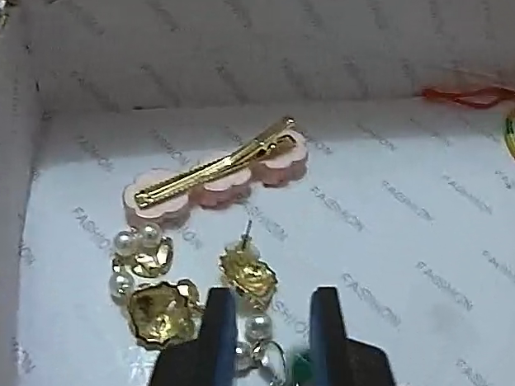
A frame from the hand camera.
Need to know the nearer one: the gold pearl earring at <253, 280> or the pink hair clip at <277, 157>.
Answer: That would be the gold pearl earring.
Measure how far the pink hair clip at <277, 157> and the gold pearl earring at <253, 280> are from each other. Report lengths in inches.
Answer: Just about 1.8 inches.
